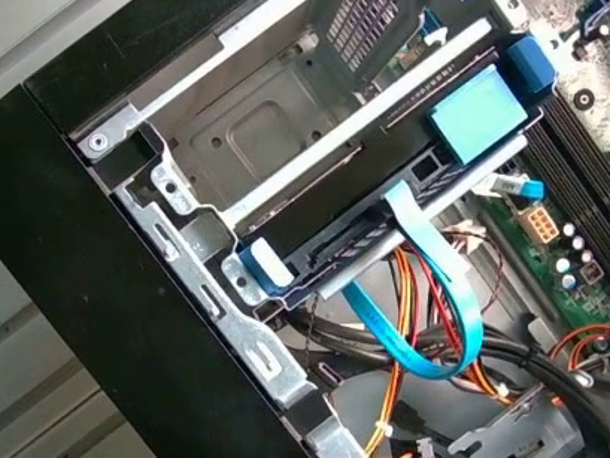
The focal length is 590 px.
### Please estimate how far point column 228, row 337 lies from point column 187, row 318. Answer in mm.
~14 mm

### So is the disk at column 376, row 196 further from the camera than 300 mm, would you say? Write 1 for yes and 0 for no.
0

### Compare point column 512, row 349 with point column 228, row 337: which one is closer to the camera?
Point column 228, row 337

